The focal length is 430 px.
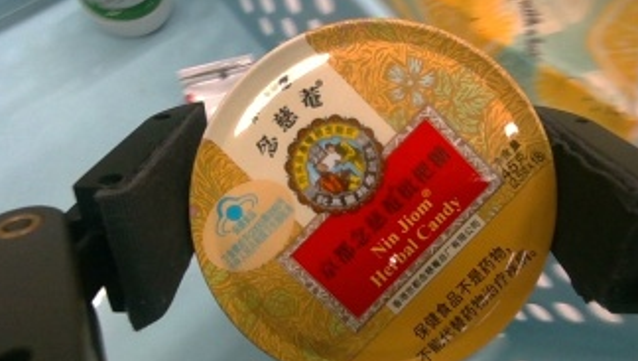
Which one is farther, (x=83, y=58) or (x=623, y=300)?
(x=83, y=58)

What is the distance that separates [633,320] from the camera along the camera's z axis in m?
0.119

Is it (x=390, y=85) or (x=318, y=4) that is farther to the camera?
(x=318, y=4)

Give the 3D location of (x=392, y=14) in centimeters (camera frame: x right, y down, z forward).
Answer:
(2.3, -5.2, 13.1)

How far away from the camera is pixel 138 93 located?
20.0 cm

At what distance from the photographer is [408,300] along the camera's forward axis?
0.077 m

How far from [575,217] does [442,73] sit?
0.119 ft

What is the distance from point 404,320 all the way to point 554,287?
0.090m

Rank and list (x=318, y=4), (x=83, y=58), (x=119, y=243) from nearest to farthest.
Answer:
1. (x=119, y=243)
2. (x=318, y=4)
3. (x=83, y=58)

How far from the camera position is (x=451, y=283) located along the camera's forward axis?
0.252 feet

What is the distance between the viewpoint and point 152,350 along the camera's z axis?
6.88 inches

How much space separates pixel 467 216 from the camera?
7.5 cm

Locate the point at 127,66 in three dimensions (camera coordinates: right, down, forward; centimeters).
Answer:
(-9.0, -5.4, 20.3)

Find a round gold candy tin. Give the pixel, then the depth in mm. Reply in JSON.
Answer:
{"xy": [373, 202], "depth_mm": 75}

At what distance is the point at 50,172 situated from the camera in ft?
0.617

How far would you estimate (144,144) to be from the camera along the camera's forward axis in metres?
0.080

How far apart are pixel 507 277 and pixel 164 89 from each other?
0.175 meters

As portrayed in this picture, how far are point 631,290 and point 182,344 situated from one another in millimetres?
158
